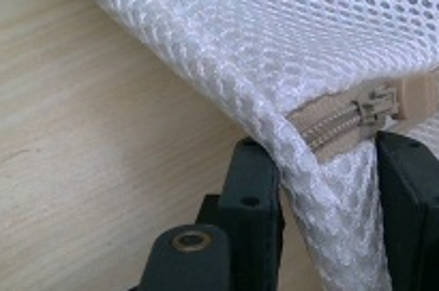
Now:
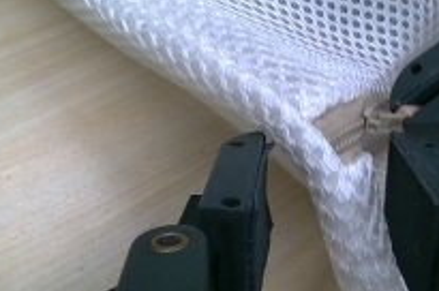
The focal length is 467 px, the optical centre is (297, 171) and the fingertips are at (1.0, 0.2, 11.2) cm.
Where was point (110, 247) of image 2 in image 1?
[138, 223]
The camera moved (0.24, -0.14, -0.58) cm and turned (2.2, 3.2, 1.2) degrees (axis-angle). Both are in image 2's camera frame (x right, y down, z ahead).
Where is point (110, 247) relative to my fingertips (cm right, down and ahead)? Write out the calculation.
In image 1: (138, 223)
Lens distortion: small
Without the rotation = (138, 223) rotated by (-2.2, -3.2, -1.2) degrees = (109, 246)
Parallax in x = 109 - 110 = -1 px, too small to triangulate
Depth ~ 14.2 cm
Right of the camera = (x - centre x) * depth / focal length = (110 - 297) * 14.2 / 467 = -5.7 cm
Down from the camera = (y - centre y) * depth / focal length = (247 - 171) * 14.2 / 467 = 2.3 cm
Offset = (right, down, depth) - fingertips = (-5.7, 2.3, 14.2) - (1.0, 0.2, 11.2) = (-6.7, 2.1, 3.0) cm
Would the fingertips close on that exact spot? no
